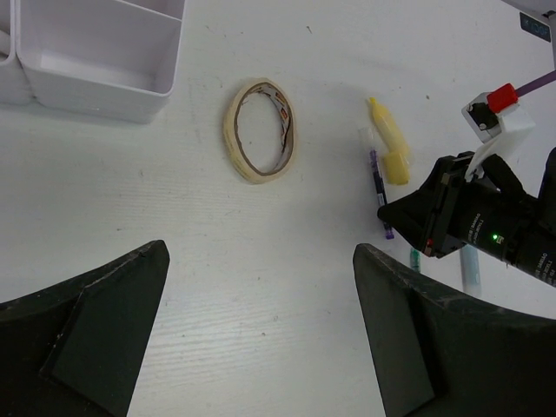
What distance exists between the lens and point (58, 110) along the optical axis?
274 millimetres

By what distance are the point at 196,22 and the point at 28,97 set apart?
0.17m

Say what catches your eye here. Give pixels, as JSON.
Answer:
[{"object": "tan tape ring", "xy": [261, 129]}]

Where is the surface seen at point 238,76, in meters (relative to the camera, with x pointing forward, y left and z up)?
(0.351, 0.034, 0.140)

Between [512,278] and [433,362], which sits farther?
[512,278]

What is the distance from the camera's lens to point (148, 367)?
289 millimetres

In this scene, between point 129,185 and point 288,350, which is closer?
point 129,185

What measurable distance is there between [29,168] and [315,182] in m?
0.27

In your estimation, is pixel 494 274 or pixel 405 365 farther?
pixel 494 274

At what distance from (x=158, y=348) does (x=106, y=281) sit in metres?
0.22

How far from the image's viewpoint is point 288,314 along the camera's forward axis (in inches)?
13.94

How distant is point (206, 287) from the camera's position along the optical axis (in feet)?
1.04

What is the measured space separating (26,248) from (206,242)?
0.462 feet

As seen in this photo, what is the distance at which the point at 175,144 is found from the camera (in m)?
0.32

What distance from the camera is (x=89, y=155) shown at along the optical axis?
0.28 metres

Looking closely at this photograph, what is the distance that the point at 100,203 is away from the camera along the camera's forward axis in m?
0.28

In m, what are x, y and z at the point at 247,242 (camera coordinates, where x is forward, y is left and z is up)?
(0.340, 0.024, -0.031)

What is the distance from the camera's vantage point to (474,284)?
480 mm
